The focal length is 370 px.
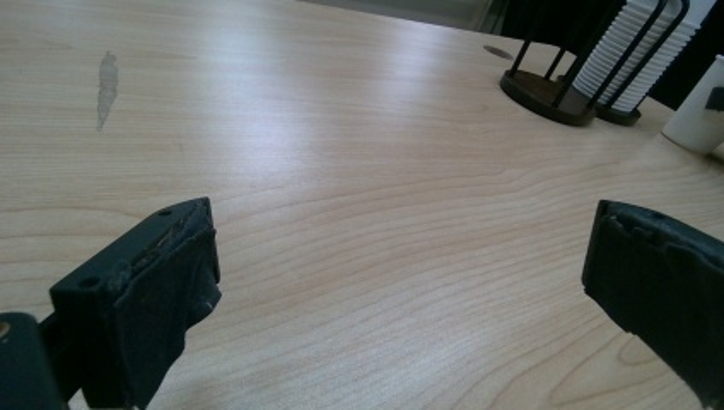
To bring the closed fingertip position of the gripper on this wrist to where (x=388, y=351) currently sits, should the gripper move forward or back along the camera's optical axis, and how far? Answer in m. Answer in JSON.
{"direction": "forward", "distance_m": 0.021}

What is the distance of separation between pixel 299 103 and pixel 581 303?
0.207 m

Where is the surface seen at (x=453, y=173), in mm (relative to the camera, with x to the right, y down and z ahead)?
(61, -20, 242)

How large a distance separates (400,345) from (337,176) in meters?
0.099

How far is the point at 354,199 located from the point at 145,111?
124 mm

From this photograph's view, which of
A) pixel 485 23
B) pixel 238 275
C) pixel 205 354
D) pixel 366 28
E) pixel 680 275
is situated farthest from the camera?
pixel 485 23

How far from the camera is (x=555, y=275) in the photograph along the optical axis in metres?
0.192

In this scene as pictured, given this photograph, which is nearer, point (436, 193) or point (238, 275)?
point (238, 275)

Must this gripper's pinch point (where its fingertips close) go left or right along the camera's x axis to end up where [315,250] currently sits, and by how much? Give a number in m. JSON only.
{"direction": "left", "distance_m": 0.030}

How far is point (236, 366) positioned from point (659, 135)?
53.4cm

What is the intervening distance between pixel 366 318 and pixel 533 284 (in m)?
0.093

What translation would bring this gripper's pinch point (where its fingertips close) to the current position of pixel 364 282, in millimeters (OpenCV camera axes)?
(-9, 26, 42)

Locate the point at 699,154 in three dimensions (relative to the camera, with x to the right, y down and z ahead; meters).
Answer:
(0.398, -0.058, 0.431)

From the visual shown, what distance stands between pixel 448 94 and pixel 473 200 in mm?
160

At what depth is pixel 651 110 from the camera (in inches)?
20.84

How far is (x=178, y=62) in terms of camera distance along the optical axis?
0.253m

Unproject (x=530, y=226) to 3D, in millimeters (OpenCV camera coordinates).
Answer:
(101, 13, 220)

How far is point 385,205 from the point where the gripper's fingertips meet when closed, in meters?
0.084

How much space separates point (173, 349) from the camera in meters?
0.071

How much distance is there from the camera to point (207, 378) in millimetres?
111

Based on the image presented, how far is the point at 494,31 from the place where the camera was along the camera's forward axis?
180.9 centimetres

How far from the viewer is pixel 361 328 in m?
0.138

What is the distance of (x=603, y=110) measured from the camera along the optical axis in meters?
0.418

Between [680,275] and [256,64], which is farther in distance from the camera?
[256,64]

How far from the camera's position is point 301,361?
0.122 metres

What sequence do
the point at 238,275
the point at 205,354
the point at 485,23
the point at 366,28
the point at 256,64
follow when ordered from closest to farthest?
the point at 205,354 < the point at 238,275 < the point at 256,64 < the point at 366,28 < the point at 485,23
